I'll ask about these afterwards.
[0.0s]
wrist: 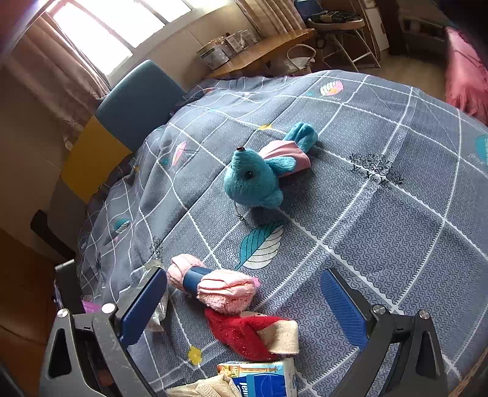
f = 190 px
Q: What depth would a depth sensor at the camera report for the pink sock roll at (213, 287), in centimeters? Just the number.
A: 17.8
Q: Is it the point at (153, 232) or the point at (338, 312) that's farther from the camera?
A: point at (153, 232)
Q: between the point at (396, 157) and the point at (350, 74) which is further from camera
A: point at (350, 74)
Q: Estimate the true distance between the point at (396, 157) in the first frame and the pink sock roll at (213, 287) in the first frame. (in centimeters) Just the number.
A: 26.0
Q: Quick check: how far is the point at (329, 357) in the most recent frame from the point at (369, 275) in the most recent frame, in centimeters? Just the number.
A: 8.5
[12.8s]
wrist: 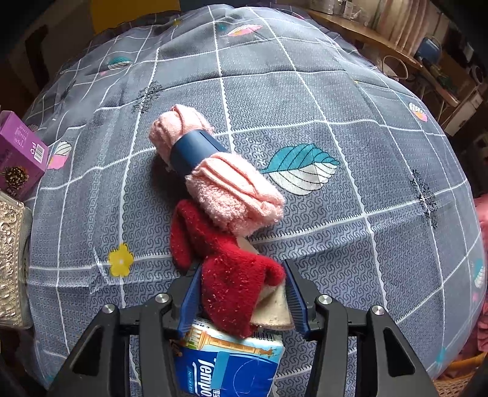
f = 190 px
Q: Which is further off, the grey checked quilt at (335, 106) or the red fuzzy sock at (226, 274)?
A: grey checked quilt
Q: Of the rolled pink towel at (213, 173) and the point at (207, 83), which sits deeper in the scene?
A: point at (207, 83)
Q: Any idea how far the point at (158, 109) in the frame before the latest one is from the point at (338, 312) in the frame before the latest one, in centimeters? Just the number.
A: 93.5
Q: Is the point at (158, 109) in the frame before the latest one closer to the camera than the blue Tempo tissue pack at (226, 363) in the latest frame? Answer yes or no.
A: no
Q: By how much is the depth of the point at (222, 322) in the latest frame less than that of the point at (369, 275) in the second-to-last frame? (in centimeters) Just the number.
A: 4.9
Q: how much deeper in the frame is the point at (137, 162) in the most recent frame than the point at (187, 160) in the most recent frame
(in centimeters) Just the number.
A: 4.4
